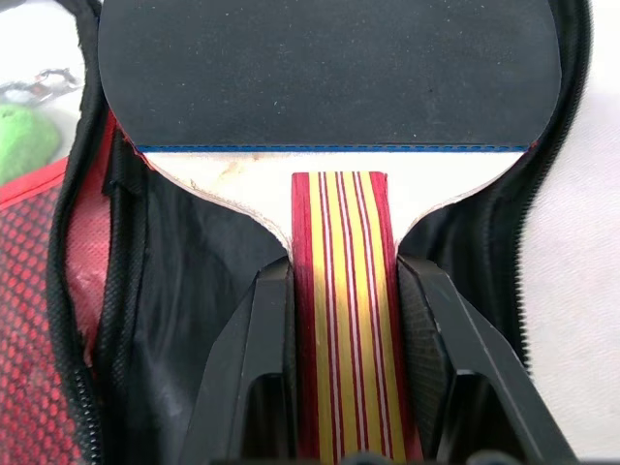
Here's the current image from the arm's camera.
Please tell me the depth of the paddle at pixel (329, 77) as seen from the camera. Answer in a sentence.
The distance between the lens and the paddle at pixel (329, 77) is 11.2 centimeters.
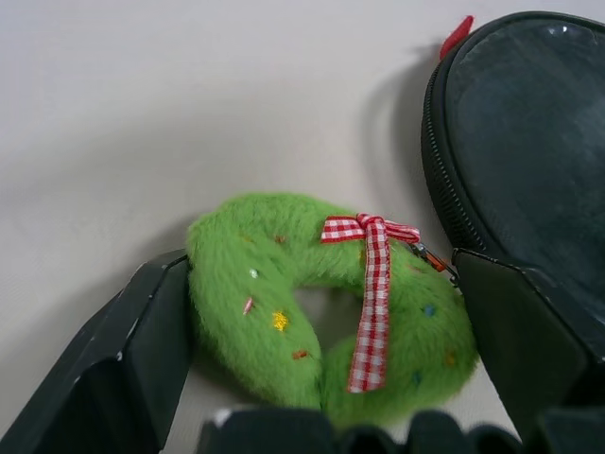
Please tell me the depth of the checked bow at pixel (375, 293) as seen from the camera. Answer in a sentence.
The distance between the lens and the checked bow at pixel (375, 293) is 9.2 centimeters.
